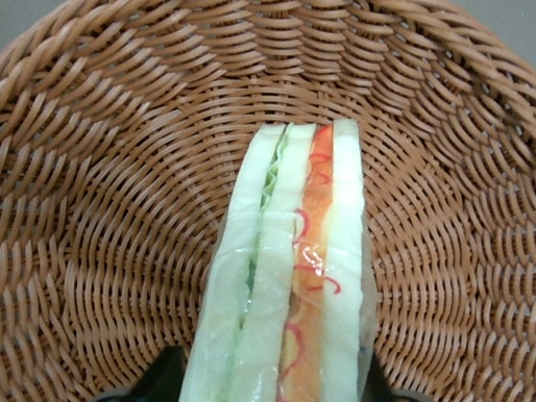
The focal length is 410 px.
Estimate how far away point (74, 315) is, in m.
0.203
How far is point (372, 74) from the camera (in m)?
0.187
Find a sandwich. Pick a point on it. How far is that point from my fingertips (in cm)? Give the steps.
Where the fingertips would meet: at (272, 361), depth ~ 16.3 cm
Sandwich: at (284, 322), depth ~ 12.2 cm
Forward = object depth - fingertip depth = 12.2 - 16.3 = -4.1 cm
Right of the fingertips ~ 0.7 cm
Down from the fingertips ~ -2.5 cm
Distance = sqrt(forward**2 + right**2 + down**2) = sqrt((-4.1)**2 + 0.7**2 + (-2.5)**2) = 4.9 cm
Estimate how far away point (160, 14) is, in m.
0.159
